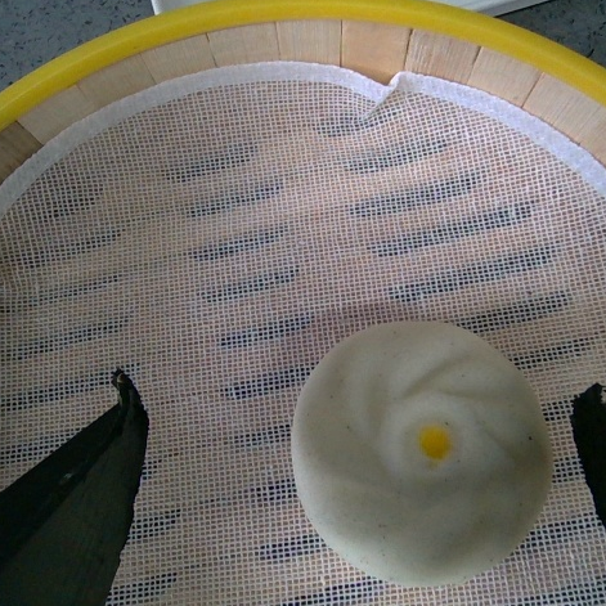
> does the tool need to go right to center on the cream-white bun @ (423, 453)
yes
